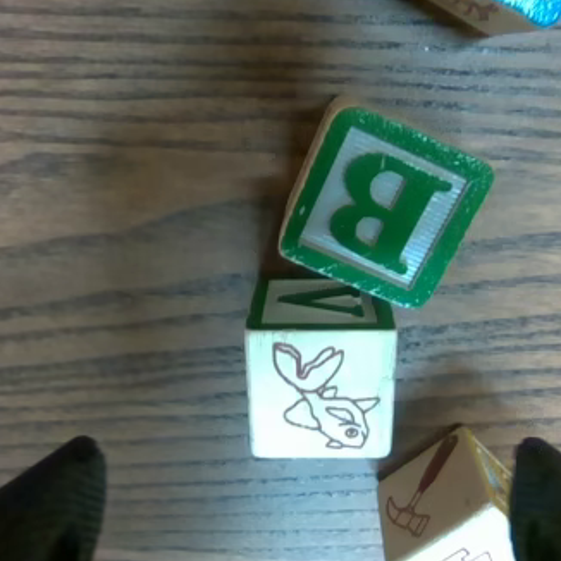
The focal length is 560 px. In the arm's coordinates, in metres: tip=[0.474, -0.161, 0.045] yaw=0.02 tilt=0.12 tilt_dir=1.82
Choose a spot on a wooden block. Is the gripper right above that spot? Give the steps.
Wooden block: pixel (389, 191)
Spot straight below the gripper: (296, 408)
Gap right in the image ≈ 0.016 m
Gap up in the image ≈ 0.045 m
Image right, in the arm's axes = (cos(yaw), sin(yaw)) = (cos(0.02), sin(0.02)) = (1.000, 0.020)
Image up, in the arm's axes = (-sin(yaw), cos(yaw)) = (-0.020, 1.000)
Move = gap right × image right + gap up × image up = 0.016 × (1.000, 0.020) + 0.045 × (-0.020, 1.000) = (0.015, 0.045) m
Target = tip + move = (0.474, -0.161) + (0.015, 0.045) = (0.489, -0.116) m
Length of the move = √(0.015² + 0.045²) = 0.047 m
Lined up (within 0.02 m)? 0.047 ≥ 0.02, so no
